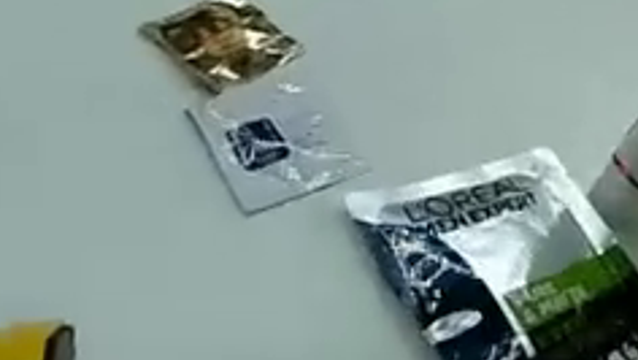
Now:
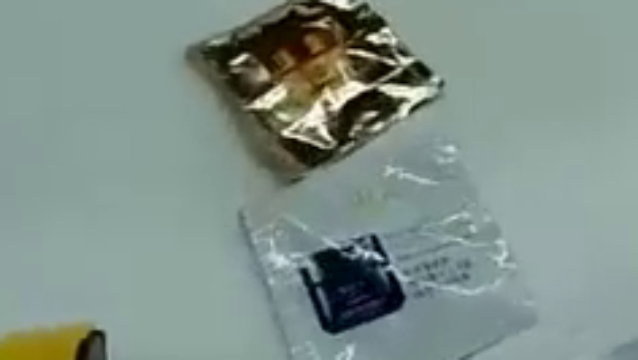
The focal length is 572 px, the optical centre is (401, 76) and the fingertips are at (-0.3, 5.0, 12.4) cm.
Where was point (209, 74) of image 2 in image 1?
[156, 40]
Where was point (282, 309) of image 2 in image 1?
[219, 157]
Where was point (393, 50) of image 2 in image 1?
[269, 29]
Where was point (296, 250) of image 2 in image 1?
[225, 126]
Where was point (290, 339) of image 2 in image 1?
[225, 173]
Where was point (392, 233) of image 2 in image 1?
[278, 120]
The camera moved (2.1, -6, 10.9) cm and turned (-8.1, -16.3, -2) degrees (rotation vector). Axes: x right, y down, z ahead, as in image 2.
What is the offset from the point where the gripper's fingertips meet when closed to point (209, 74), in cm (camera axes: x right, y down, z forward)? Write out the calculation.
Match in image 1: (156, 40)
Lens distortion: too large to triangulate
Estimated depth ≈ 18.1 cm
Right of the camera ≈ -6.3 cm
Down from the camera ≈ -0.1 cm
Offset = (right, down, depth) - fingertips = (-6.3, -0.1, 18.1) - (-0.3, 5.0, 12.4) = (-6.0, -5.1, 5.7) cm
If I closed now, would that point be between the fingertips? no
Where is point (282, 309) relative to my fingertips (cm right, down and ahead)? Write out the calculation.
Match in image 1: (219, 157)
Lens distortion: large, but it mostly cancels out here
With the camera's turn undone = (219, 157) rotated by (8.1, 16.3, 2) degrees = (387, 70)
Parallax in y = 70 - 309 = -239 px
Pixels from centre = 70 - 76 = -6 px
Depth = (focal length * move down - pixels from centre * move ahead) / parallax = (572 * (-6) - (-6) * 10.9) / (-239) = (-3432 - (-65.4)) / (-239) = -3366.6 / (-239) = 14.1 cm
Right of the camera ≈ -3.2 cm
Down from the camera ≈ 6.2 cm
Offset = (right, down, depth) - fingertips = (-3.2, 6.2, 14.1) - (-0.3, 5.0, 12.4) = (-2.9, 1.2, 1.7) cm
If I closed now, would that point be between the fingertips? no
